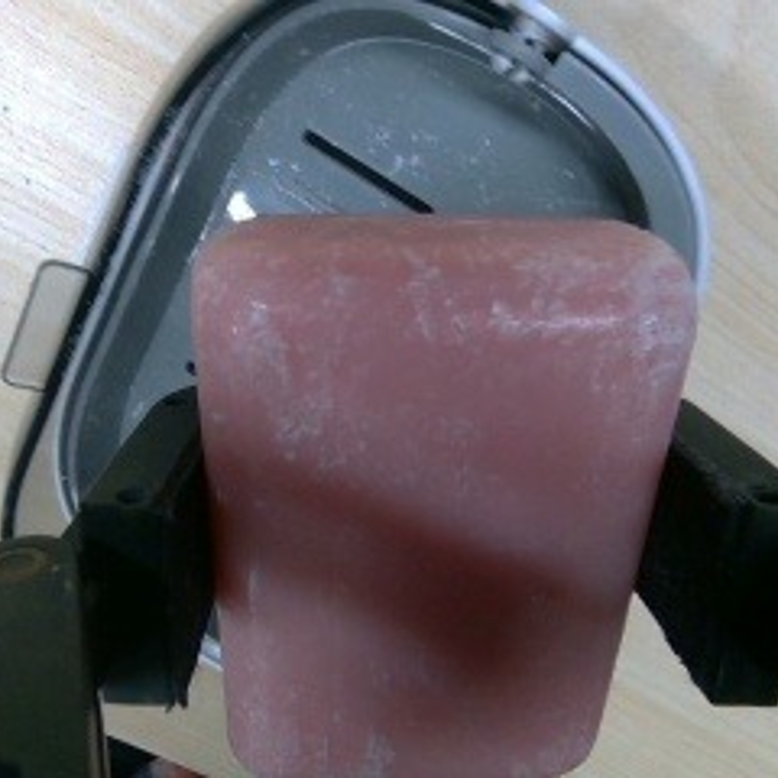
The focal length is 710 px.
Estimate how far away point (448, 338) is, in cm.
6.9
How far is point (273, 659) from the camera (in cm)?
8.5
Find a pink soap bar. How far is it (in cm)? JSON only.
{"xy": [445, 354], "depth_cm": 6.9}
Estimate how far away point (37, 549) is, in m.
0.072
